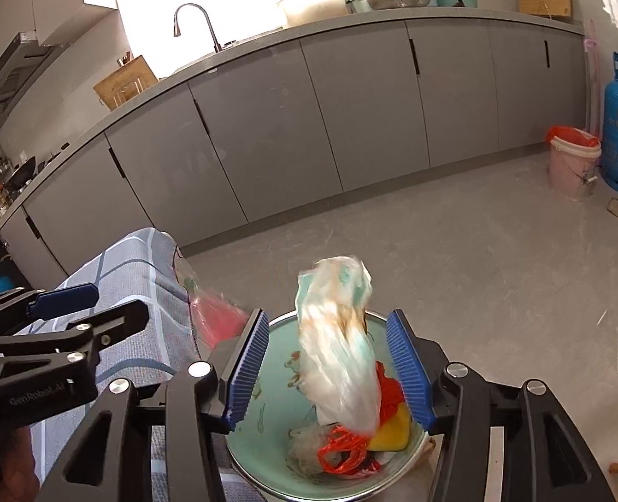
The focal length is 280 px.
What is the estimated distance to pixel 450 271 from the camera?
31.39 inches

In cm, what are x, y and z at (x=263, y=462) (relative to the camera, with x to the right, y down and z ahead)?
(-5.3, 23.3, 24.8)

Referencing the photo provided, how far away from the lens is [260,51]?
79.8 cm

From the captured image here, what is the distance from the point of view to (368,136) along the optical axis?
1029 millimetres

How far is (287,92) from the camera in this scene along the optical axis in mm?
901

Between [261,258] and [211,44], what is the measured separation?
1136 mm

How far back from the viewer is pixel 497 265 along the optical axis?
744 millimetres

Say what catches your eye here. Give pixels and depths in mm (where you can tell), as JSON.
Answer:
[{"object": "blurred white-and-green plastic bag", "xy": [343, 335]}, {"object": "green bowl", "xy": [273, 408], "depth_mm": 348}]

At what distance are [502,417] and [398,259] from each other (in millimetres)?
884

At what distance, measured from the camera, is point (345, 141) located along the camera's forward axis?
103.7 cm

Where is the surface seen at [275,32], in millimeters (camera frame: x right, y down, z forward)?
(-125, -737, 753)

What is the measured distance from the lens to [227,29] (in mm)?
1118

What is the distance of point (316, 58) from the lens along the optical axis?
0.834m

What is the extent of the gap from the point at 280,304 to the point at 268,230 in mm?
453

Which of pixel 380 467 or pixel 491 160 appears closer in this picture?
pixel 380 467

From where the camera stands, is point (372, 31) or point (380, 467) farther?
point (372, 31)

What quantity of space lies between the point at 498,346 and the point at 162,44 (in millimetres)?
1953

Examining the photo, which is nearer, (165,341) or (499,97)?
(165,341)
